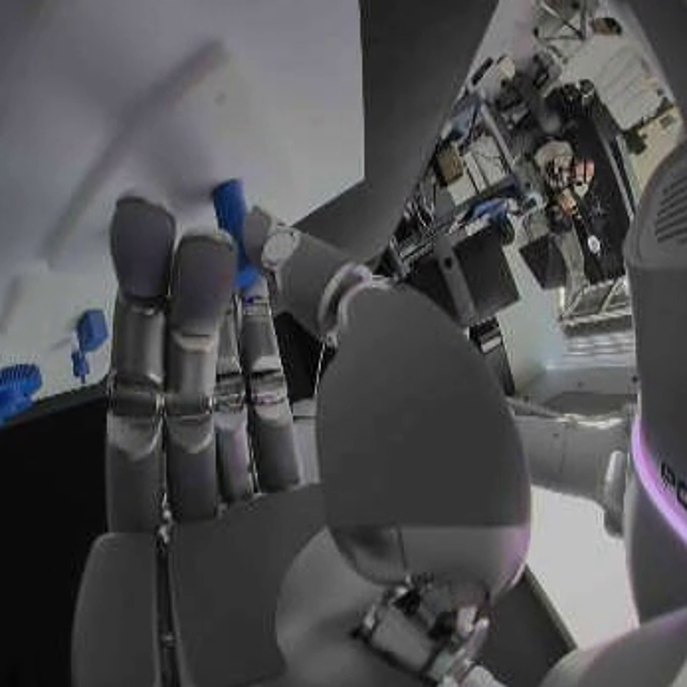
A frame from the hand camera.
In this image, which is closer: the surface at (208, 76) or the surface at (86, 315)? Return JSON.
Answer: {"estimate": "surface at (208, 76)"}
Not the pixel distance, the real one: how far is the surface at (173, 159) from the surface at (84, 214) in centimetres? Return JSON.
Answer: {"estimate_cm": 4.4}
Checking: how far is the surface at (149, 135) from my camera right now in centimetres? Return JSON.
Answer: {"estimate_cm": 6.7}
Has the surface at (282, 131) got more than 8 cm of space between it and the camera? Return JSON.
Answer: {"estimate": true}
